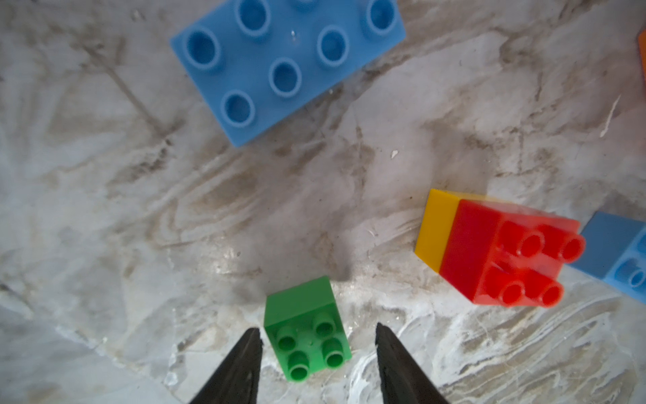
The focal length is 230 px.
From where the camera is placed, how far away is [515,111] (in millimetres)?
102

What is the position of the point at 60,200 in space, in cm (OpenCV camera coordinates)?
(-9.9, -0.3, 8.6)

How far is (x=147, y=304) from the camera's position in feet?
0.34

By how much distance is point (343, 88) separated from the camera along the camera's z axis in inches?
3.52

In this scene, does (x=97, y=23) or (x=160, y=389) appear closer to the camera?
(x=97, y=23)

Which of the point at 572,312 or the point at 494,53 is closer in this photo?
the point at 494,53

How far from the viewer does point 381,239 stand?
11.1cm

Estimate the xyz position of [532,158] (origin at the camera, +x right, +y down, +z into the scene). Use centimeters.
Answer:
(10.4, -2.3, 11.0)

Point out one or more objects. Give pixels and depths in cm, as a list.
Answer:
- red brick (503, 251): 7.8 cm
- yellow brick (436, 227): 10.0 cm
- marble floor (122, 195): 8.9 cm
- green brick (307, 325): 9.5 cm

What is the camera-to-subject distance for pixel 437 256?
9.8cm

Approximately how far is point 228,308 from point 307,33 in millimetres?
110

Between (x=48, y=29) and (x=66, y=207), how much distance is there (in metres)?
0.06

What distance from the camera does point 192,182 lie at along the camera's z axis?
0.300ft

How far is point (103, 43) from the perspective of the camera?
7.6 cm

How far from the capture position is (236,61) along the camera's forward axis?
6.5 centimetres

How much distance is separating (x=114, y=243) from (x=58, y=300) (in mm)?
36

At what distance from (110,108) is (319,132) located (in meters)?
0.08

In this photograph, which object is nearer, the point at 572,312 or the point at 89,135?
the point at 89,135
